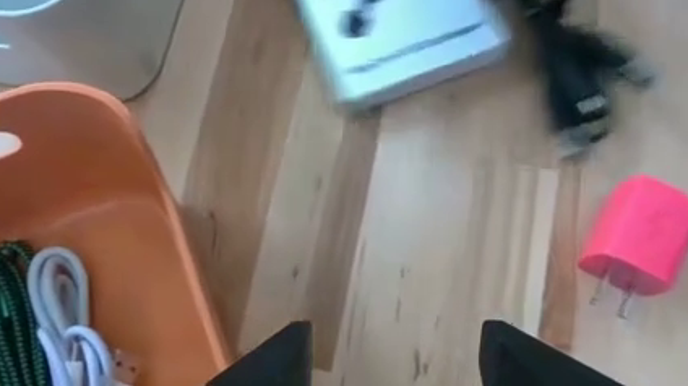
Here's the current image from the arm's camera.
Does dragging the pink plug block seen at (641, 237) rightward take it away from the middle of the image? yes
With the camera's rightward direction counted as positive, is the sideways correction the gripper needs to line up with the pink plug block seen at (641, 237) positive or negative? positive
